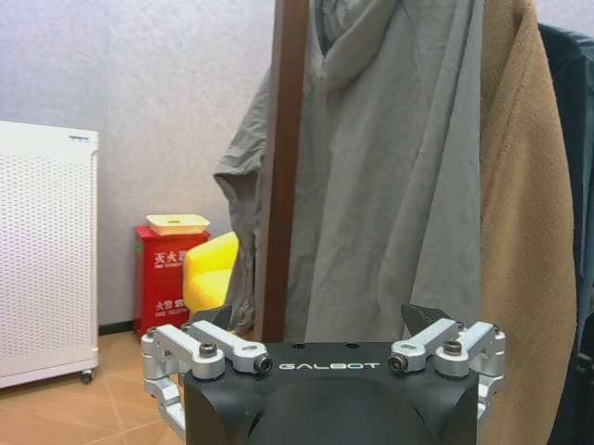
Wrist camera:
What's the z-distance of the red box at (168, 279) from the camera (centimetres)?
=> 184.4 cm
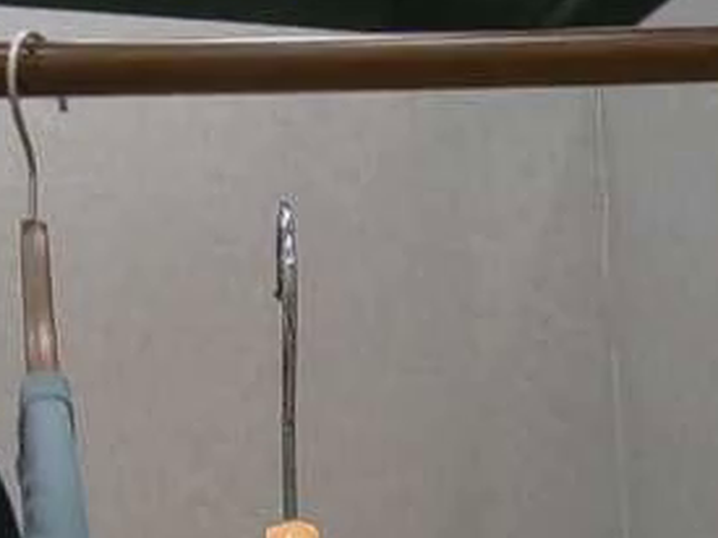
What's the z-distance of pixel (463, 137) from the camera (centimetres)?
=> 229.9 cm
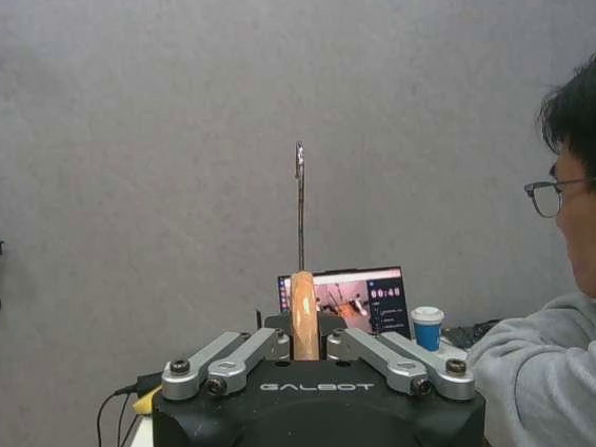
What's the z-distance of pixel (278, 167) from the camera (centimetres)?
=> 125.3 cm
